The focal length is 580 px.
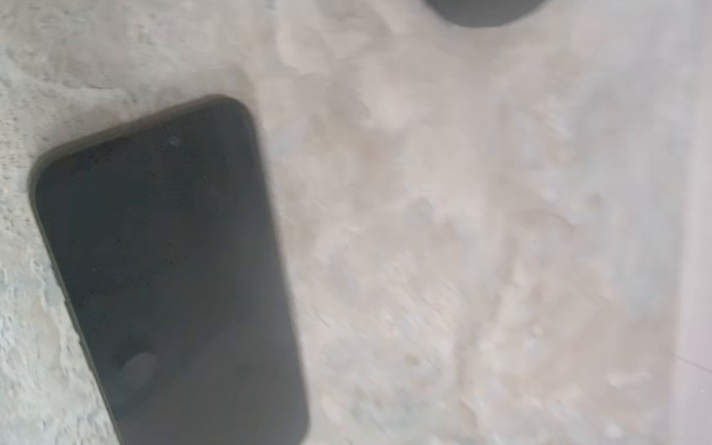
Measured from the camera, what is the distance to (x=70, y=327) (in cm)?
17.8

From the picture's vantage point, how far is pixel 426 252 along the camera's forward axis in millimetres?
268

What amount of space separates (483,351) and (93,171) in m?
0.23

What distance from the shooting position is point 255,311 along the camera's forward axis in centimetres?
21.5

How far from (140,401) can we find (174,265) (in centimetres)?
4.6

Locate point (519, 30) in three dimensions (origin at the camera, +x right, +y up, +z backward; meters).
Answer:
(0.073, 0.082, -0.262)

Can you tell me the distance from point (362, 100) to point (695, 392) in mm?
465

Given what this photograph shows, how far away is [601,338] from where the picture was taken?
40.2 centimetres

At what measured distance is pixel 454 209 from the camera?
27.1cm

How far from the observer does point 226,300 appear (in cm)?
20.6

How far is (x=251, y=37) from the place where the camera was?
0.607 feet

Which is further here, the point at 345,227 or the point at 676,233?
the point at 676,233

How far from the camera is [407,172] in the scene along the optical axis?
245mm

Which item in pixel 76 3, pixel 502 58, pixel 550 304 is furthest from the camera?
pixel 550 304

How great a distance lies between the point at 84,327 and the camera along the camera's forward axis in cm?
17.4

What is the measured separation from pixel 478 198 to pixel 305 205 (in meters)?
0.10

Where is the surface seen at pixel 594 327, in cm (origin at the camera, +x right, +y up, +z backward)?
(15.1, -6.2, -39.1)

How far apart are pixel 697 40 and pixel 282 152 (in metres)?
0.30

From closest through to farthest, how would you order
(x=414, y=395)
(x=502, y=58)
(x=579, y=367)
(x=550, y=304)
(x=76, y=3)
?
(x=76, y=3), (x=502, y=58), (x=414, y=395), (x=550, y=304), (x=579, y=367)

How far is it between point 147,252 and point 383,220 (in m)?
0.10

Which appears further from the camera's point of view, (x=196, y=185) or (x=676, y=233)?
(x=676, y=233)

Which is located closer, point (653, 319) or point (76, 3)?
point (76, 3)

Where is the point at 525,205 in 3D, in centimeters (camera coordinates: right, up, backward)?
(8.5, 0.9, -30.4)
